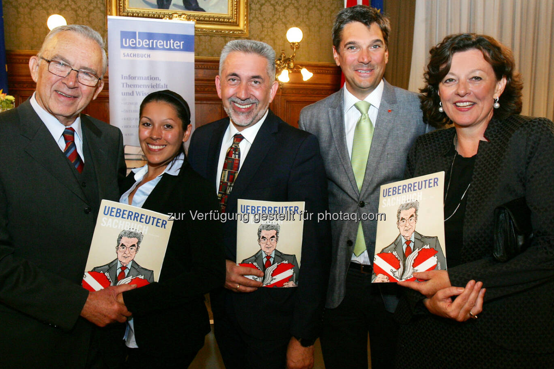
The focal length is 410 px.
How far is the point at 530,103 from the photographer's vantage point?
5924 millimetres

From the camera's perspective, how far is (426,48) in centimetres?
596

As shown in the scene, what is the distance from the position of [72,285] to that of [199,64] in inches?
199

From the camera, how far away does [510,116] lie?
1416 mm

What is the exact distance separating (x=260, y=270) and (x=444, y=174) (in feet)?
2.40

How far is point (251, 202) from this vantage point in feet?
4.89

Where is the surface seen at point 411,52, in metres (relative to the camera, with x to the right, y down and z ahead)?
(1.93, -1.90, 5.88)

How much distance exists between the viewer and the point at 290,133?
170 centimetres

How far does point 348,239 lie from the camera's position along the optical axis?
70.2 inches

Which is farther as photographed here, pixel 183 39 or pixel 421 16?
pixel 421 16

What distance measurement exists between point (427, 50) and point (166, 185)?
550 cm

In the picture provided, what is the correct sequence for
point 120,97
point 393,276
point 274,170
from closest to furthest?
1. point 393,276
2. point 274,170
3. point 120,97

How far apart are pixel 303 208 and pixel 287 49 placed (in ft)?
17.5

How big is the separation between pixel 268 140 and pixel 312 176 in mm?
243

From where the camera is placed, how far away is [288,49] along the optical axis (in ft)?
21.0

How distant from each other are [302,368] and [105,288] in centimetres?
80

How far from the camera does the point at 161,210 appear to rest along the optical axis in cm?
147

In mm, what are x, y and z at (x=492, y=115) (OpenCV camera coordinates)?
(775, -247, 1462)

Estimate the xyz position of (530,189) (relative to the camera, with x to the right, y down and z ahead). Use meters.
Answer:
(0.79, 0.01, 1.26)

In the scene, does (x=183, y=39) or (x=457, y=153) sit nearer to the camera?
(x=457, y=153)

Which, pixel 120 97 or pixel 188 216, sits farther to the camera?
pixel 120 97

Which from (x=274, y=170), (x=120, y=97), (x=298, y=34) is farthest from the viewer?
(x=298, y=34)

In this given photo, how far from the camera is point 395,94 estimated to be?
6.33ft
